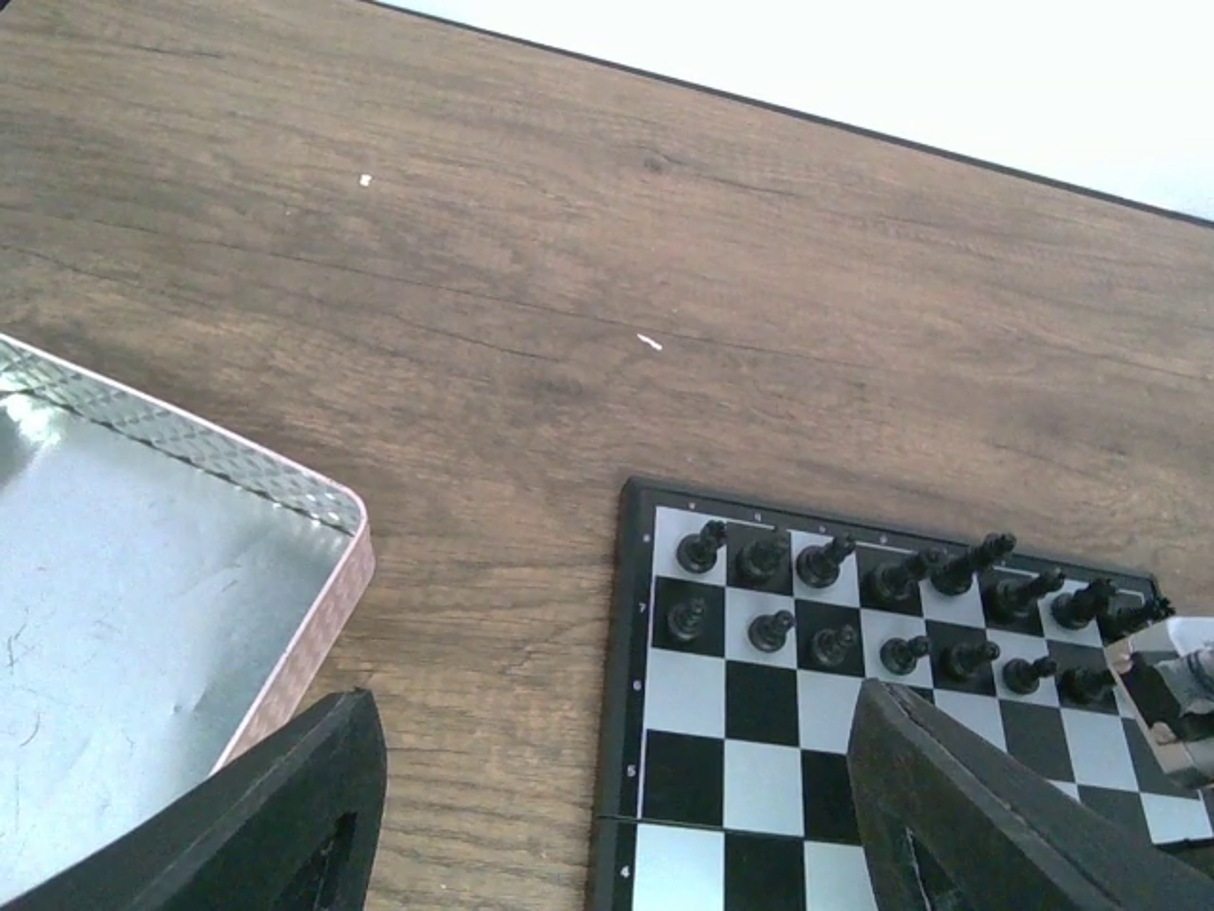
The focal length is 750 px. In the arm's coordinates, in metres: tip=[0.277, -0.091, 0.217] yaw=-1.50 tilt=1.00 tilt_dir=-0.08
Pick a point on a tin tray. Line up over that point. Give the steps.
Tin tray: pixel (114, 570)
Going straight down, the gripper lands at: (489, 848)
Gap right in the image: about -0.151 m
Gap up in the image: about 0.093 m
Image right, in the arm's axes = (cos(yaw), sin(yaw)) = (cos(-1.50), sin(-1.50)) = (0.071, -0.997)
Image up, in the arm's axes = (-sin(yaw), cos(yaw)) = (0.997, 0.071)
Move = gap right * image right + gap up * image up = -0.151 * (0.071, -0.997) + 0.093 * (0.997, 0.071) = (0.082, 0.157) m
Target = tip + move = (0.277, -0.091) + (0.082, 0.157) = (0.359, 0.066) m
Length of the move = sqrt(0.082^2 + 0.157^2) = 0.177 m
Lined up to begin with (within 0.02 m)? 0.177 >= 0.02, so no
